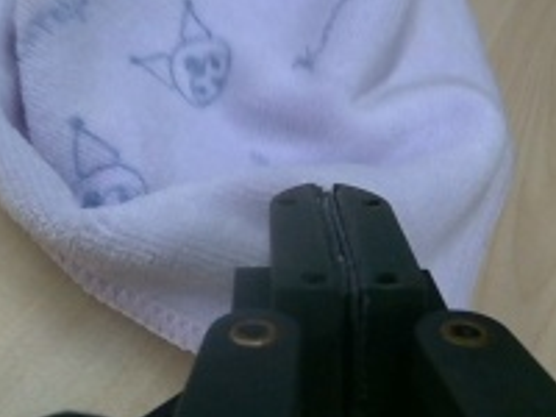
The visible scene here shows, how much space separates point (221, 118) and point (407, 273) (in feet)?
0.224

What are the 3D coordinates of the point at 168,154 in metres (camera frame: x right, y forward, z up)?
(-0.022, 0.120, 0.011)

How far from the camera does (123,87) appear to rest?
0.123m

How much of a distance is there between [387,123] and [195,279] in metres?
0.066

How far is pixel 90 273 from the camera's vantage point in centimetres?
9.9

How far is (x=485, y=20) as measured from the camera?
0.719 ft

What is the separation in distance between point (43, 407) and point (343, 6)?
0.377ft

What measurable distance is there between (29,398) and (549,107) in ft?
0.587

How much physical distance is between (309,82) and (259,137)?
0.063 ft

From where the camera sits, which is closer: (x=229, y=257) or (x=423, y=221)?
(x=229, y=257)

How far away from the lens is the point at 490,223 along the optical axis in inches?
6.09

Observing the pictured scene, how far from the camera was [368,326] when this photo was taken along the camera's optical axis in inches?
3.07

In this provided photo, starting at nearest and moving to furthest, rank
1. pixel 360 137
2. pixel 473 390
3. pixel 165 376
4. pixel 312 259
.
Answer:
1. pixel 473 390
2. pixel 312 259
3. pixel 165 376
4. pixel 360 137

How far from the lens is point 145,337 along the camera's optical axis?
11.3 cm

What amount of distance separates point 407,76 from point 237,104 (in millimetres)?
49

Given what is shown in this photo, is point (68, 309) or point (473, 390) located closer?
point (473, 390)

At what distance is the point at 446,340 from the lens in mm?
70

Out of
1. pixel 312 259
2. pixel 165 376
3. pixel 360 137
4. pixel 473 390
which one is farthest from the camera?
pixel 360 137

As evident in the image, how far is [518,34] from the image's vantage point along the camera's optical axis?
0.220m

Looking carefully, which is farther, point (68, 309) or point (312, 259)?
point (68, 309)

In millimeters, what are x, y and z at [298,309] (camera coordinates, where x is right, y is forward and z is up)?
(3, 79, -13)

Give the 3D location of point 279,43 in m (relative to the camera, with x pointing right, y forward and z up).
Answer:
(0.000, 0.150, 0.041)

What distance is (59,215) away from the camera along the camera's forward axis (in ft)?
0.307
